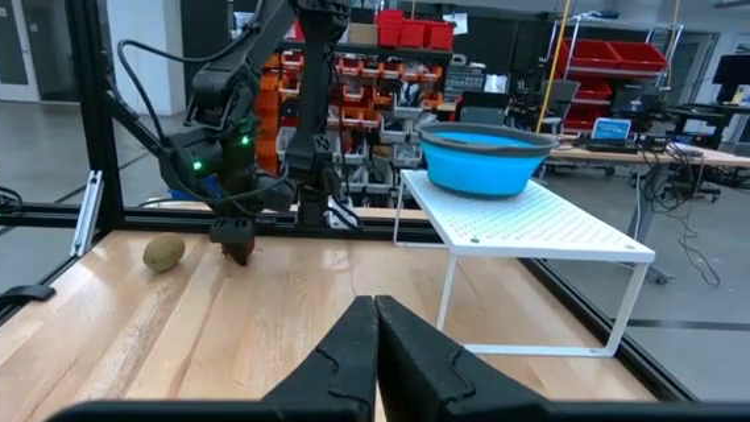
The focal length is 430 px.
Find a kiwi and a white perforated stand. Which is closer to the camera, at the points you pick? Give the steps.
Kiwi: at (165, 248), depth ≈ 62.5 cm
White perforated stand: at (531, 226), depth ≈ 50.1 cm
Comparison: 50.1 < 62.5
Answer: white perforated stand
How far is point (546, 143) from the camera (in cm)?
61.7
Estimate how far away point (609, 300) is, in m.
2.406
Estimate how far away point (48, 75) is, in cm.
509.1
